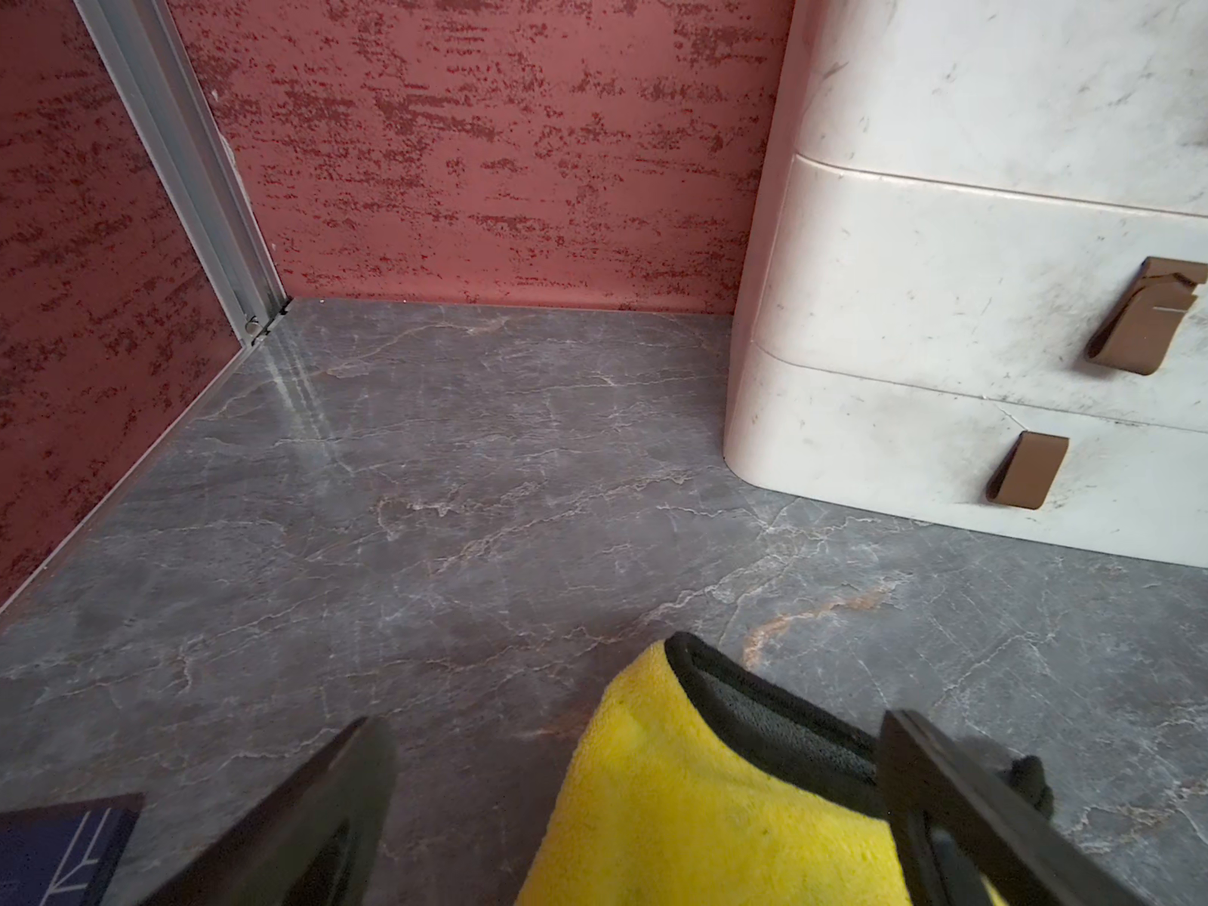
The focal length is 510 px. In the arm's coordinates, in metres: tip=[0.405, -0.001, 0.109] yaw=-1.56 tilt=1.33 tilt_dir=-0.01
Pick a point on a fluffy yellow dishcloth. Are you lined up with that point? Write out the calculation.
Fluffy yellow dishcloth: at (701, 808)
Where the gripper would land if it went straight down: (619, 849)
Gap right in the picture ≈ 0.024 m
Gap up in the picture ≈ 0.011 m
Picture right, in the arm's axes = (cos(yaw), sin(yaw)) = (cos(-1.56), sin(-1.56)) = (0.011, -1.000)
Picture up, in the arm's axes = (-sin(yaw), cos(yaw)) = (1.000, 0.011)
Move = gap right × picture right + gap up × picture up = 0.024 × (0.011, -1.000) + 0.011 × (1.000, 0.011) = (0.011, -0.024) m
New position = tip + move = (0.405, -0.001) + (0.011, -0.024) = (0.416, -0.025) m
Distance to move = √(0.011² + (-0.024)²) = 0.026 m
Lined up (within 0.02 m)? 0.026 ≥ 0.02, so no
